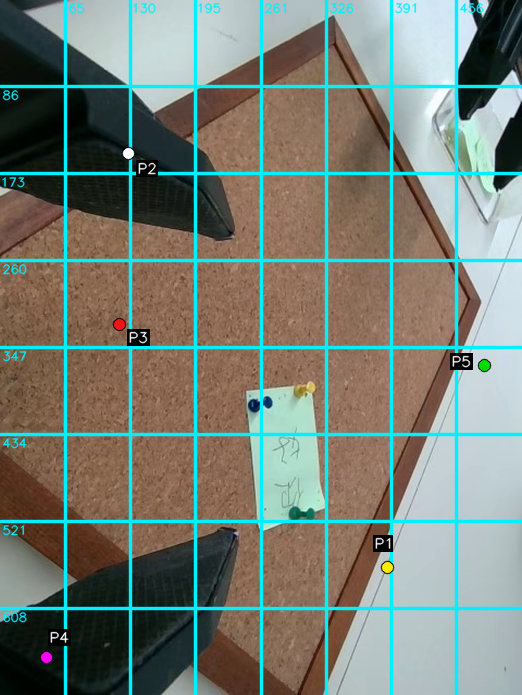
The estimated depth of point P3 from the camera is 19.2 centimeters.
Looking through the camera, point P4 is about 6.2 centimeters away.
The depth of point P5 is 43.9 centimeters.
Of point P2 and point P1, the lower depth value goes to point P2.
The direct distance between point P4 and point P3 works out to 14.4 centimeters.
